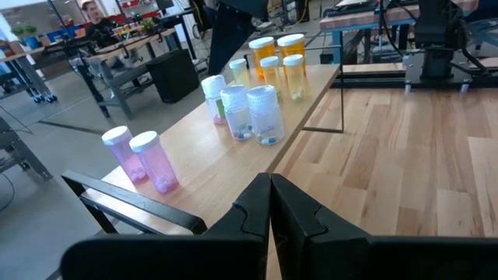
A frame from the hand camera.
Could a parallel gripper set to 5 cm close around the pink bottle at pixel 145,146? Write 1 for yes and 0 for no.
1

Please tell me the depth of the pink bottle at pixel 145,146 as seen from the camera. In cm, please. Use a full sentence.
The distance from the camera to the pink bottle at pixel 145,146 is 22.9 cm.

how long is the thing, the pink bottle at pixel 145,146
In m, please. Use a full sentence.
The longest visible dimension of the pink bottle at pixel 145,146 is 0.064 m.

